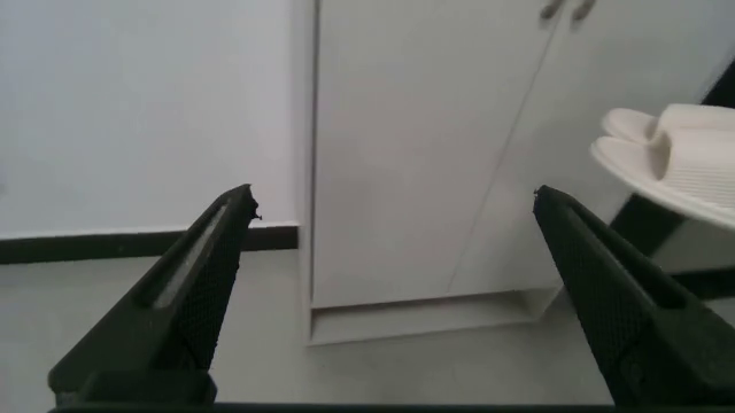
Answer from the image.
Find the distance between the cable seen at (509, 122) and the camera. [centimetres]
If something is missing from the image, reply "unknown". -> unknown
